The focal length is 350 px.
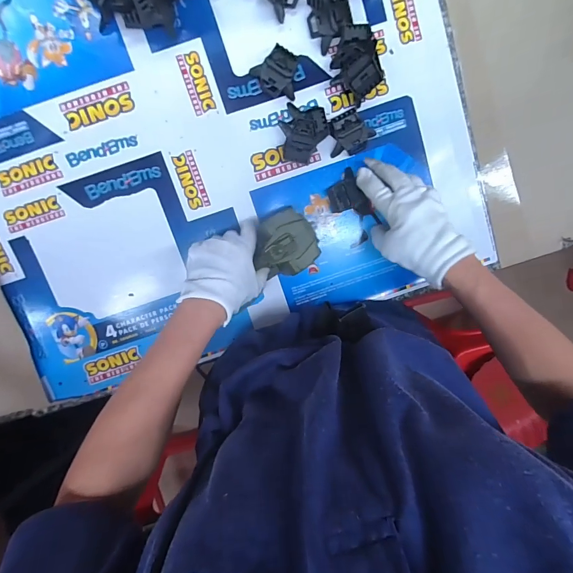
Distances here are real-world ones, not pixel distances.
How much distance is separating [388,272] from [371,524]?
40.3 cm

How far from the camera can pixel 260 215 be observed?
50.4 cm

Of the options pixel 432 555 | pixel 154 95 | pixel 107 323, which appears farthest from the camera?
pixel 107 323

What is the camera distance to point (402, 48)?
0.476 metres

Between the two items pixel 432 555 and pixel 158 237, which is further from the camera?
pixel 158 237

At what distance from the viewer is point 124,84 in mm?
467

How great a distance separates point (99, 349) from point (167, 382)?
0.808 feet

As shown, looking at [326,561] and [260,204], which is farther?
[260,204]

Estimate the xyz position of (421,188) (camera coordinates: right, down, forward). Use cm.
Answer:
(16.8, -12.2, 43.2)

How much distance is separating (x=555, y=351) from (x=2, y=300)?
0.688m

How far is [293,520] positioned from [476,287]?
0.314 metres

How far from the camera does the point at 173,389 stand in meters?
0.340

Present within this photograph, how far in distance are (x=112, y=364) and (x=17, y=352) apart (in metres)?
0.132

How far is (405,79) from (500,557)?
1.737 ft

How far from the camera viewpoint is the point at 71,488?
0.295 metres

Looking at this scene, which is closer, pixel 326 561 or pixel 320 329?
pixel 326 561

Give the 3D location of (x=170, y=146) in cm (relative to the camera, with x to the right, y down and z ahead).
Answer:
(-16.1, -19.4, 48.3)

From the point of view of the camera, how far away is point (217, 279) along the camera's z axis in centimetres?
38.0

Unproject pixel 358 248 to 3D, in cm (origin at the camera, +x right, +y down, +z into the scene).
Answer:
(10.7, -5.6, 51.8)

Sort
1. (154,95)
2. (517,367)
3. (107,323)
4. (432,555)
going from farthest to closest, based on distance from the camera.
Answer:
(107,323) > (154,95) > (517,367) > (432,555)

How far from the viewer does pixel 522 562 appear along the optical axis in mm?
141

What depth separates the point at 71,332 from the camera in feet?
1.700

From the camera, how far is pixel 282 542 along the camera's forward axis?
16.3 centimetres
